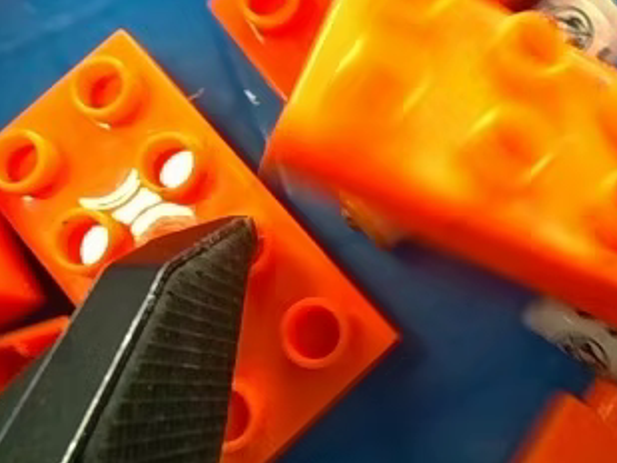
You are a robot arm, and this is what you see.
Query: Can you estimate how far the spot at pixel x=484, y=386 is from the tilted orange brick near x=534, y=154, in centimeters?
Result: 3.9 cm
Query: i need the depth for the tilted orange brick near x=534, y=154
(in centimeters)
Result: 8.3 cm
Query: What is the depth value of the spot at pixel x=484, y=386, in centimeters?
Result: 10.8 cm
Query: From this vantage point, how far off is the spot at pixel x=240, y=40, in centimeters?
Result: 11.7 cm
